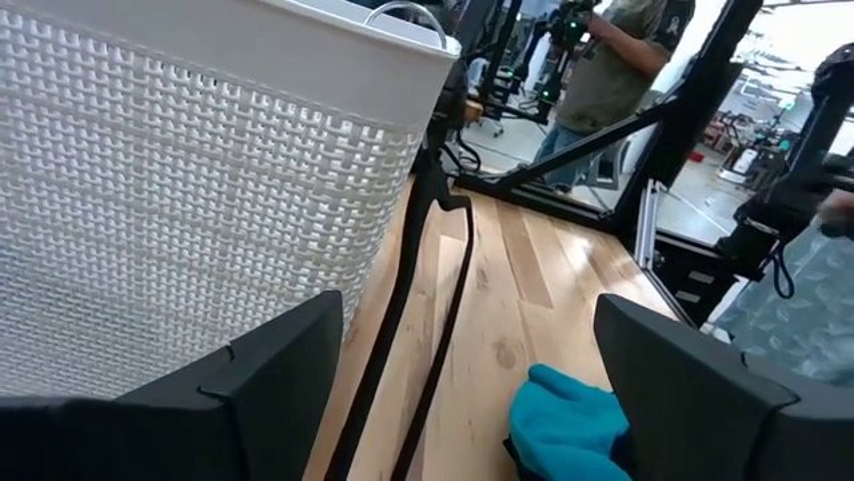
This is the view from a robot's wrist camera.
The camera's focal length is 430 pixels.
(1) For someone standing in front of the camera and facing it, is the white woven basket at x=215, y=119 to their right or left?
1) left 2) right
Solution: 2) right
(2) To centre the white woven basket at x=215, y=119 in view, should the wrist camera pan left or right?
1) left 2) right
Solution: 1) left
